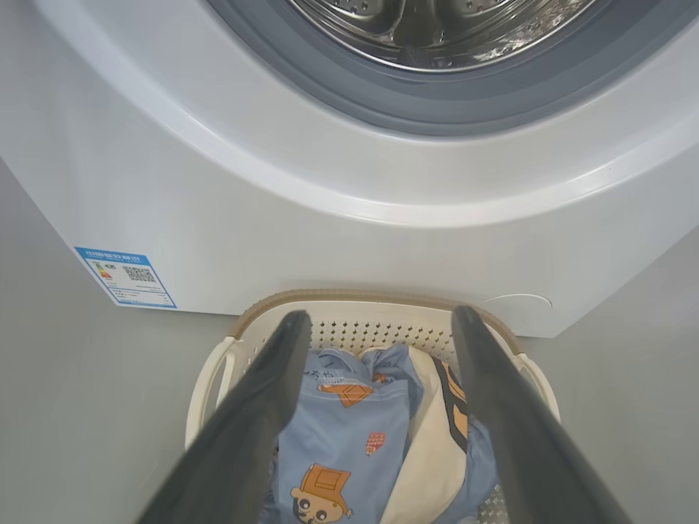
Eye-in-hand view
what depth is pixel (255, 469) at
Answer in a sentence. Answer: The camera is 7.1 cm from pixel (255, 469).
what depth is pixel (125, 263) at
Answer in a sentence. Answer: The camera is 38.5 cm from pixel (125, 263).
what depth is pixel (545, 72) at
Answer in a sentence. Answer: The camera is 23.2 cm from pixel (545, 72).
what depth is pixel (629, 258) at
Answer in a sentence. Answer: The camera is 33.5 cm from pixel (629, 258).
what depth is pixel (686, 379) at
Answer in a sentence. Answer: The camera is 49.8 cm from pixel (686, 379).
